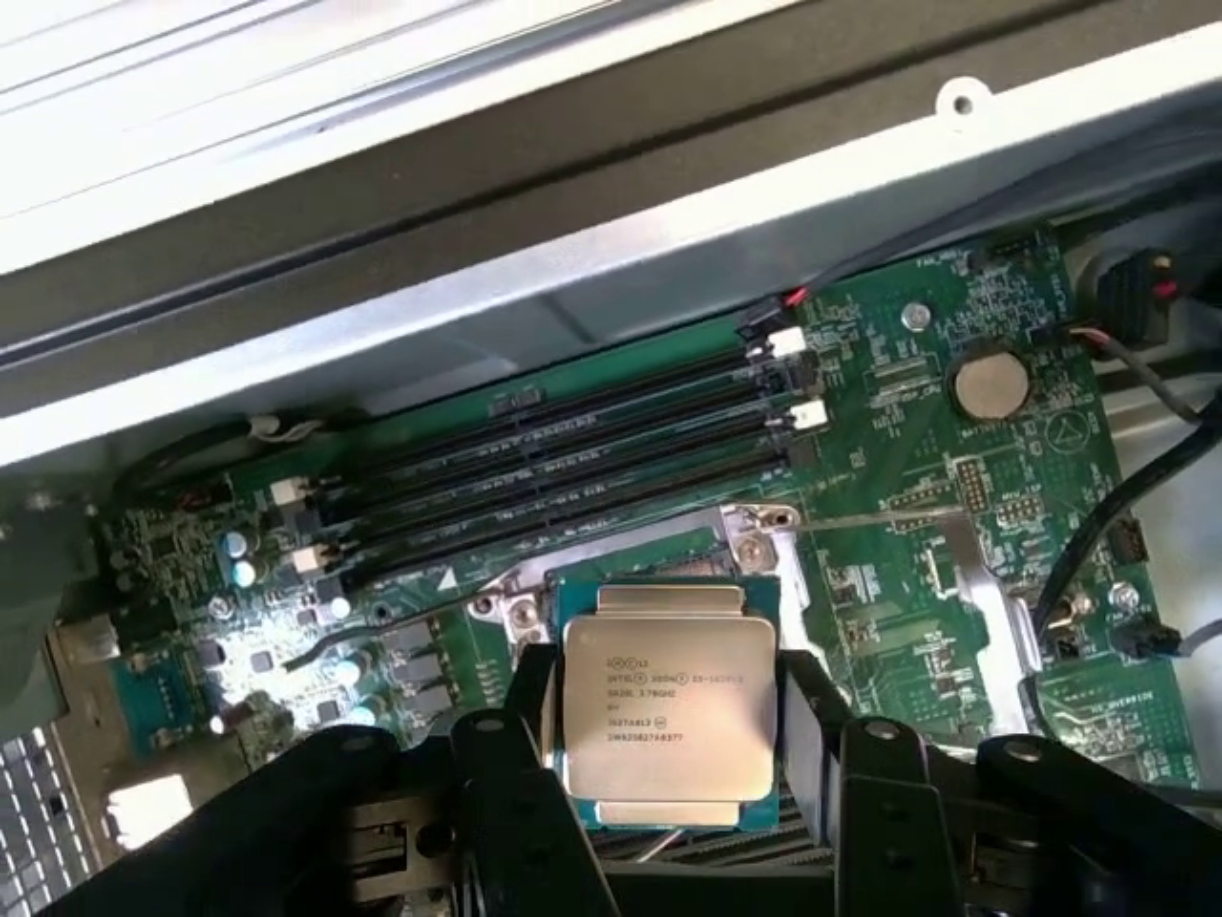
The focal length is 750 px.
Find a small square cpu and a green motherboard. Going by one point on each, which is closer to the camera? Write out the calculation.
Small square cpu: pixel (669, 702), depth: about 13.4 cm
Green motherboard: pixel (371, 524), depth: about 22.9 cm
Comparison: 13.4 < 22.9
Answer: small square cpu
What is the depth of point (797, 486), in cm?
22.1
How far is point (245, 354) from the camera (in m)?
0.076
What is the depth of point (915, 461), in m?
0.218
